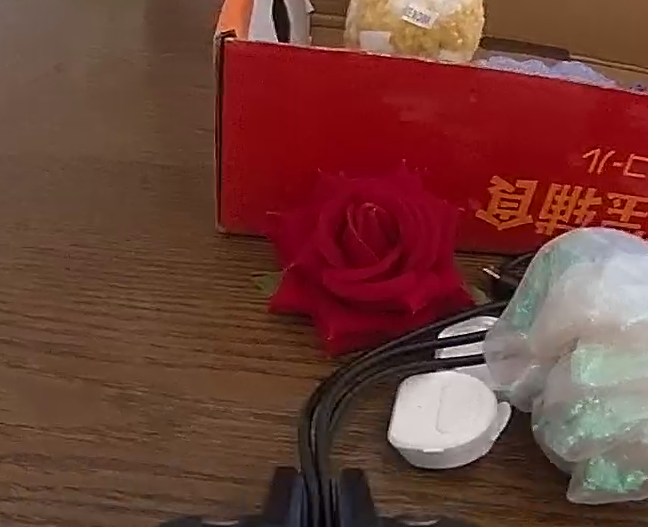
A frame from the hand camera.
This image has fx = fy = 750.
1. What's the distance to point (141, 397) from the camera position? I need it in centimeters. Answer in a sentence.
The picture puts point (141, 397) at a depth of 19.3 cm.
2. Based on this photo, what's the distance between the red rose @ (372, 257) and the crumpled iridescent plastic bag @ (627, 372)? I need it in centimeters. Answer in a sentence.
As the crow flies, the red rose @ (372, 257) to the crumpled iridescent plastic bag @ (627, 372) is 7.9 cm.
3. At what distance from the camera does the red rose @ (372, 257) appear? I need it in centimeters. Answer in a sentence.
As far as I can tell, the red rose @ (372, 257) is 20.9 cm from the camera.
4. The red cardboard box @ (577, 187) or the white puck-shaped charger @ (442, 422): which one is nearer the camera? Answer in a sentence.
Between the red cardboard box @ (577, 187) and the white puck-shaped charger @ (442, 422), the one that comes first in depth is the white puck-shaped charger.
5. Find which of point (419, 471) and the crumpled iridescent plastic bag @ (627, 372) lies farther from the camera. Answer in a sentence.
Between point (419, 471) and the crumpled iridescent plastic bag @ (627, 372), the one lying at greater depth is point (419, 471).
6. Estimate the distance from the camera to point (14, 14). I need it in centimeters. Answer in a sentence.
The picture puts point (14, 14) at a depth of 42.6 cm.
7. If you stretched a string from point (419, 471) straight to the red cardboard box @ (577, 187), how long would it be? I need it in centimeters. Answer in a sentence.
The Euclidean distance from point (419, 471) to the red cardboard box @ (577, 187) measures 11.1 cm.
